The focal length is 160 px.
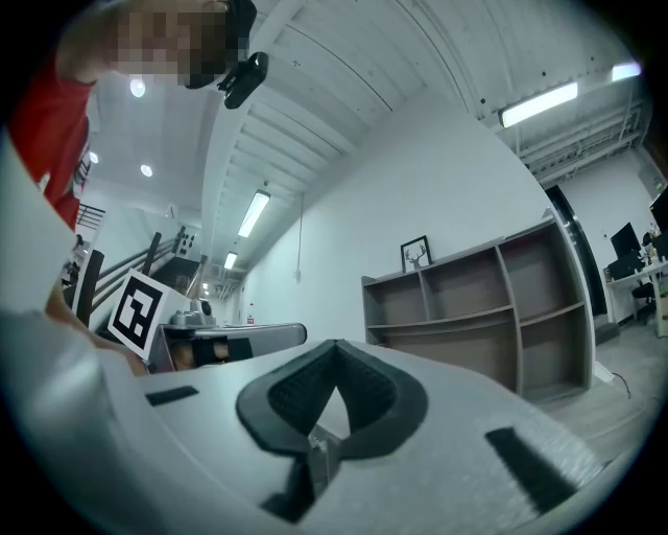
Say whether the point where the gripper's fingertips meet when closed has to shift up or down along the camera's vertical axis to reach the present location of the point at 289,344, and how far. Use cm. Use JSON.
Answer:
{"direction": "down", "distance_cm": 2.3}

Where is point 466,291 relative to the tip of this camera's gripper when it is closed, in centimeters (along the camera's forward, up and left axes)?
(43.9, -6.1, -55.1)

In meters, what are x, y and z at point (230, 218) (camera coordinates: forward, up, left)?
(2.609, 0.855, 2.024)

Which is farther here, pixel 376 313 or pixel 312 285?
pixel 312 285

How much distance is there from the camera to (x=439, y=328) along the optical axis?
580 mm

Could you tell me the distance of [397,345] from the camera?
0.72m

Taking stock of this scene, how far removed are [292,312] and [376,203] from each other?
1382mm

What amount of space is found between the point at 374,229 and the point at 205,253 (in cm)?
439.8

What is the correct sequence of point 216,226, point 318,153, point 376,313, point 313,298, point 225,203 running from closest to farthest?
point 376,313 → point 313,298 → point 318,153 → point 225,203 → point 216,226

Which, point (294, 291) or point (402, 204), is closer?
point (402, 204)

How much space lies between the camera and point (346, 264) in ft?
3.87

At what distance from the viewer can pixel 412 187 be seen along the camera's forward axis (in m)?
0.86

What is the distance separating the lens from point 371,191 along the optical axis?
3.707ft

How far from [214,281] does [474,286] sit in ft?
19.27

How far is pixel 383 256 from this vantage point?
3.060 feet

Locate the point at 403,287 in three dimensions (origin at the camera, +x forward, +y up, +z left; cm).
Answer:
(77.2, -12.5, -34.7)

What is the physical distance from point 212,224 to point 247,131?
1.92 meters

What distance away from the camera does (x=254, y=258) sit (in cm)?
369.4

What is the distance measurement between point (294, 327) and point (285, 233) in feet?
7.81

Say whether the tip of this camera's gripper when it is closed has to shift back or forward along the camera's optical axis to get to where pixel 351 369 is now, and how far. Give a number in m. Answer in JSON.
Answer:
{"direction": "back", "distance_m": 0.024}

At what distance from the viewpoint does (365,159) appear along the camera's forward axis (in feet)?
4.16

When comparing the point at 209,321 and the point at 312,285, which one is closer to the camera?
the point at 209,321

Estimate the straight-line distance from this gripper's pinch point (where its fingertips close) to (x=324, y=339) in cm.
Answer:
120.5

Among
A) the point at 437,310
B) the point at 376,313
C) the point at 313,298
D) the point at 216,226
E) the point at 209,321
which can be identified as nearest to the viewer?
the point at 209,321

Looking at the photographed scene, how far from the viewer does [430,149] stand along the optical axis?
30.93 inches

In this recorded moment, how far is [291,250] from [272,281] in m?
0.69

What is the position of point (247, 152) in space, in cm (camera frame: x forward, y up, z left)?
(154.2, 137.3, 108.6)
